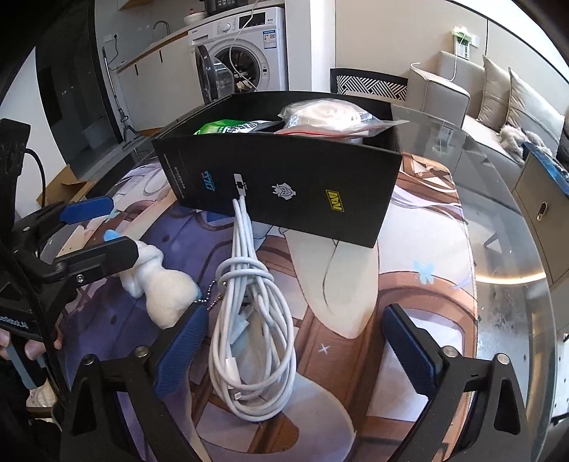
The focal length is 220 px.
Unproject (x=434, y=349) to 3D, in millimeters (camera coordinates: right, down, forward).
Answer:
(55, 41, 66)

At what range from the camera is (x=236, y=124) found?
17.1cm

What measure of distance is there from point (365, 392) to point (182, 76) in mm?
1814

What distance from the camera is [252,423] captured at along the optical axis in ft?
0.272

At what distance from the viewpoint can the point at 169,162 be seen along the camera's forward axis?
14.5cm

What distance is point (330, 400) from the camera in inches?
3.54

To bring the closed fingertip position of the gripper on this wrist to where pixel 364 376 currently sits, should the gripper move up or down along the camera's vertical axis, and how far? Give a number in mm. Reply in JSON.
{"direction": "down", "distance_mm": 33}

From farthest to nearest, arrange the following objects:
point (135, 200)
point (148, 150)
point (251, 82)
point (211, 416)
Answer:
point (251, 82) → point (148, 150) → point (135, 200) → point (211, 416)

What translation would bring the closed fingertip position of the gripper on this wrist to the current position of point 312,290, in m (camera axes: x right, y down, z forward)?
(0.010, -0.009, 0.001)

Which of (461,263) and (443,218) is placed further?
(443,218)

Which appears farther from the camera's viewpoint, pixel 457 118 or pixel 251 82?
pixel 251 82

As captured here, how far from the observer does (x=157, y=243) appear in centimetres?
16.1

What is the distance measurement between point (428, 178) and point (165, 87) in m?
1.908

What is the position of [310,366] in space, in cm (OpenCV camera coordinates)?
(0.8, 6.4, 10.2)

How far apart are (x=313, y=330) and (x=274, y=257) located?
5.7 centimetres

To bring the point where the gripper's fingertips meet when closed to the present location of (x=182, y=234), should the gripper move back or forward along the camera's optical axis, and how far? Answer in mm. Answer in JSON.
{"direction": "forward", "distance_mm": 36}

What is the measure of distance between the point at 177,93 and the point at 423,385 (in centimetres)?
191.3

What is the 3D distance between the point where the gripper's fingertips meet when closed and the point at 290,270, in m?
0.024

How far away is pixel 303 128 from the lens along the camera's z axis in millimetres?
115

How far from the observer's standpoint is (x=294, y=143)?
105 mm

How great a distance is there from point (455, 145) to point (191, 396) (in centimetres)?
58.9

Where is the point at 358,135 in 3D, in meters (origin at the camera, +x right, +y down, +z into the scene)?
(0.037, -0.065, 0.114)

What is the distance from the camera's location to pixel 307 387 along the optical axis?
0.095 meters

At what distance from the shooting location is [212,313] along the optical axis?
0.123 meters

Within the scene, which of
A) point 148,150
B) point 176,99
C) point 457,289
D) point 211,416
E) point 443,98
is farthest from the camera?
point 176,99

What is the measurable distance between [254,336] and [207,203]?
116mm

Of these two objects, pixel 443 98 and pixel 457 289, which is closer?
pixel 457 289
